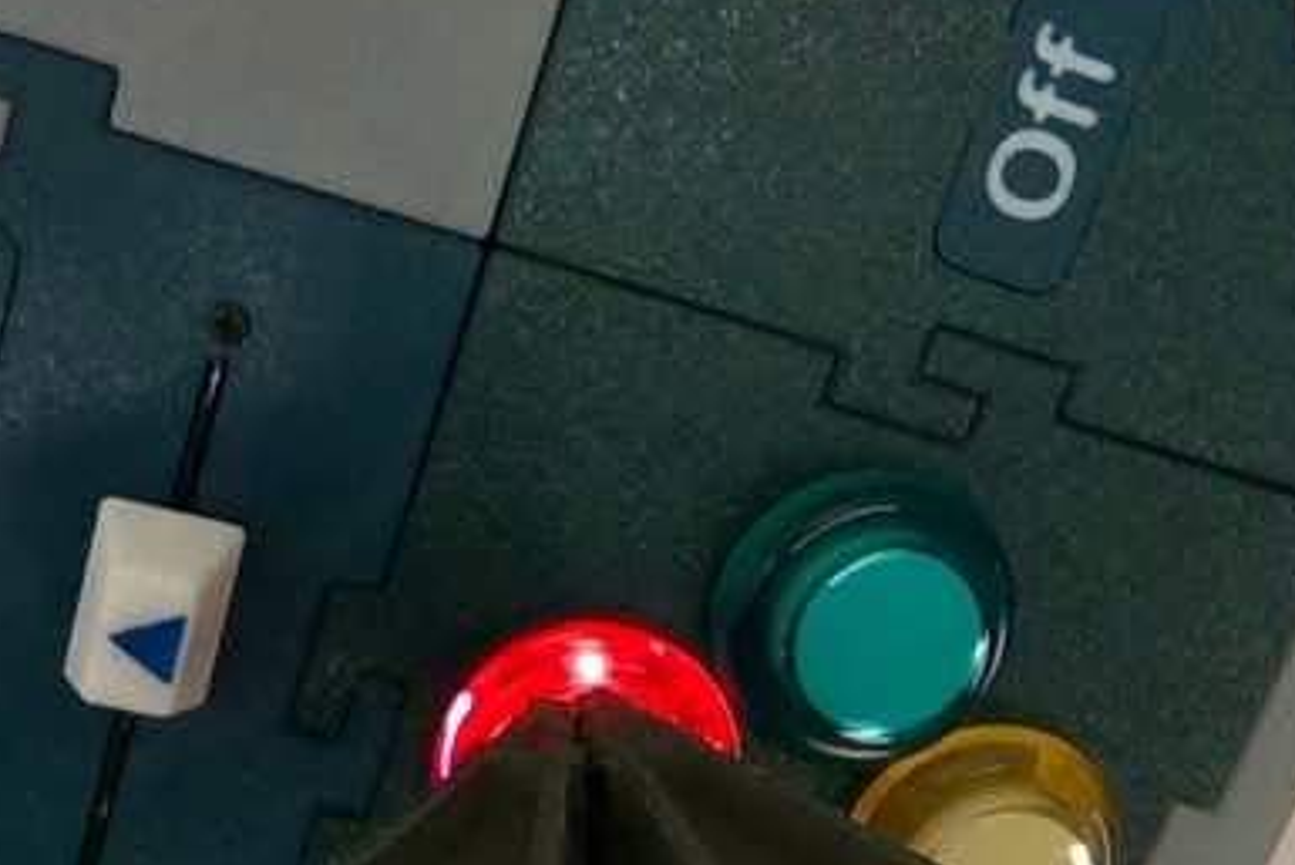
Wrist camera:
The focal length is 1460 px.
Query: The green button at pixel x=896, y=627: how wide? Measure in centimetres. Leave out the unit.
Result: 2.0
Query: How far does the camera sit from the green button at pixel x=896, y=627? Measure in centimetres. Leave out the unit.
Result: 14.9
